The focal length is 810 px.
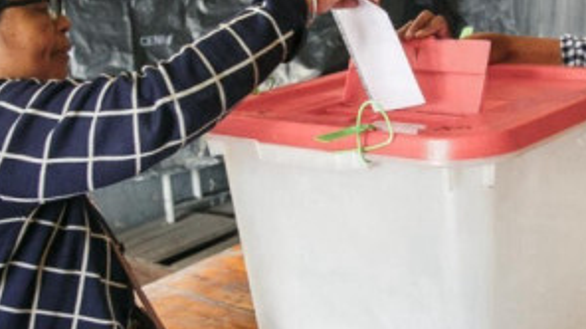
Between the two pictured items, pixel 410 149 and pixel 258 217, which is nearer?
pixel 410 149

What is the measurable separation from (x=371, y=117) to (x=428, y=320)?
0.27 m

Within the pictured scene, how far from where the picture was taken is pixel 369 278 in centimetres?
97

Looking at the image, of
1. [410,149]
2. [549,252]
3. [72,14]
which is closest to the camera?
[410,149]

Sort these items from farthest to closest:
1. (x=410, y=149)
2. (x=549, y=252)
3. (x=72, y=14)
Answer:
(x=72, y=14) > (x=549, y=252) > (x=410, y=149)

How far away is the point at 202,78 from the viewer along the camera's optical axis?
0.92 m

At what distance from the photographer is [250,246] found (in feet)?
3.68

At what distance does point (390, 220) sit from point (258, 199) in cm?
22

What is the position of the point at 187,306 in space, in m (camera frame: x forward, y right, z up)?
(1.51, -0.19, -0.26)

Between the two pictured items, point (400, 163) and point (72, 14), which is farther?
point (72, 14)

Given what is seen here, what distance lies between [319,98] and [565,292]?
1.44ft

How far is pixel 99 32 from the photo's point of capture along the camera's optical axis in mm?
3505

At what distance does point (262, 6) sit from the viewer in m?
0.99

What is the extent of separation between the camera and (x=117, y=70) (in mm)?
3602

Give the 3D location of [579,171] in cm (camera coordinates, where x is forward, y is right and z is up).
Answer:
(103, 37, -1)

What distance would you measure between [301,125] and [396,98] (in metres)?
0.16

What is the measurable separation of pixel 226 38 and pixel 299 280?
33cm

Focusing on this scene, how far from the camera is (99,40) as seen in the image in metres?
3.52

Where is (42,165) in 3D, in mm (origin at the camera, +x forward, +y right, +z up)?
(926, -278, 0)

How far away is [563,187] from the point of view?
3.28 ft

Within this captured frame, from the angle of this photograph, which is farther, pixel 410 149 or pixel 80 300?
pixel 80 300

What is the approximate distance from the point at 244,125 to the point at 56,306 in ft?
1.08

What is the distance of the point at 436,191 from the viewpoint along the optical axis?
0.87 metres
